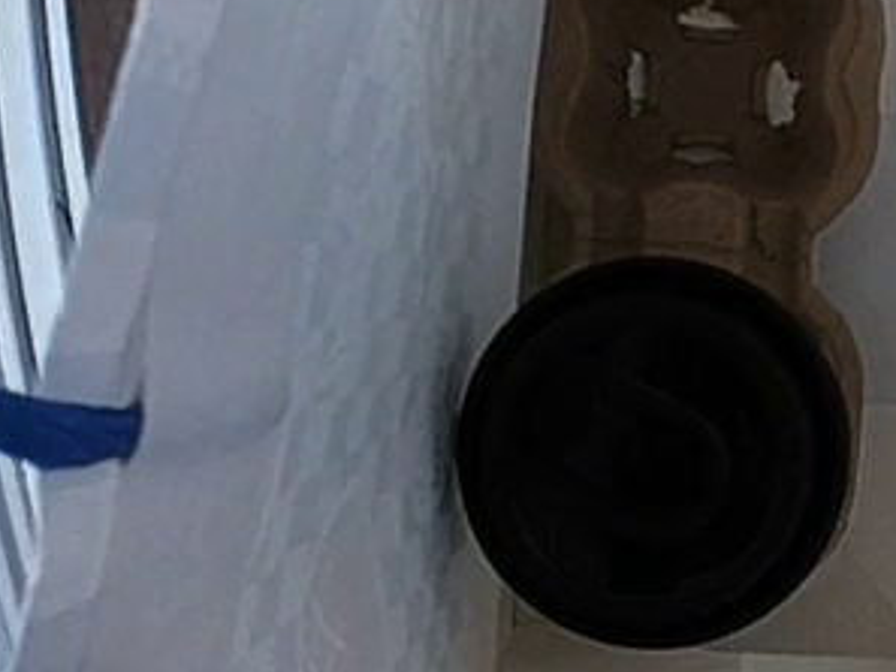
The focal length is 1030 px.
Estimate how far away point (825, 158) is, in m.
0.307
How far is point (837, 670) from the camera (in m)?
0.313
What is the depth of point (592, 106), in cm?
32.2
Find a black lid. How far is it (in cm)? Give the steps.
Position in the image: (656, 432)
Endpoints: (460, 453), (849, 453)
Span in the image = 849 - 460 = 389 px
True span: about 8.4 cm
Depth = focal length * true span / span in the image = 1030 * 8.4 / 389 = 22.2 cm
